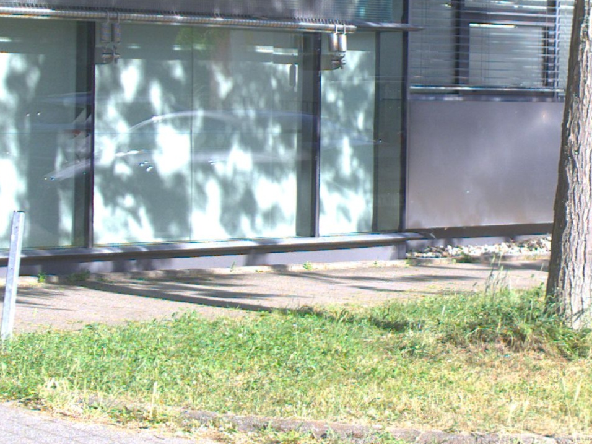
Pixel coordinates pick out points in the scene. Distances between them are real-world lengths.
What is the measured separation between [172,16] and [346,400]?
5.46 m

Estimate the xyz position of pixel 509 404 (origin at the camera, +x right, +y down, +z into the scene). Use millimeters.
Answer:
(1042, 884, 10403)

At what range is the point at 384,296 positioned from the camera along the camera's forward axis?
14.8m

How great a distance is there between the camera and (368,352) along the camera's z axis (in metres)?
11.7

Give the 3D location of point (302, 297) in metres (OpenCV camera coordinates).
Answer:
(0.04, 0.51, 14.50)

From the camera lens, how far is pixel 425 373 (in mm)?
11106

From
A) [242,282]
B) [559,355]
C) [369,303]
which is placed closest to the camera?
[559,355]

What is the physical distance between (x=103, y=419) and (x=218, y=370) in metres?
1.19

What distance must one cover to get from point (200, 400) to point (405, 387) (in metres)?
1.16

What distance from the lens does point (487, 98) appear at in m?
18.4

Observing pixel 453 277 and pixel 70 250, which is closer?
pixel 453 277

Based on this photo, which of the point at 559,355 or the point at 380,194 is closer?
the point at 559,355

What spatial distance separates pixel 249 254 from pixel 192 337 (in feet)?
12.7

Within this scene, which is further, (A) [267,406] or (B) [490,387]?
(B) [490,387]

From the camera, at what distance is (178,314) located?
43.4 ft

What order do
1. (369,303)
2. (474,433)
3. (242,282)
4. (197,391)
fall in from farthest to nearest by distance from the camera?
1. (242,282)
2. (369,303)
3. (197,391)
4. (474,433)

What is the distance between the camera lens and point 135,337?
1188cm

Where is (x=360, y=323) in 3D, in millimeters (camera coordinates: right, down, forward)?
(389, 605, 12803)

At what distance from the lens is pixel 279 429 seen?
9.66 metres

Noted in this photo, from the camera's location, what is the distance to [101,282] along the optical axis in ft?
48.4

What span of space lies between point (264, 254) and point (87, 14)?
257 cm

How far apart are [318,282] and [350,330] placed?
3.02m

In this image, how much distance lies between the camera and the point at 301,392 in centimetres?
1041
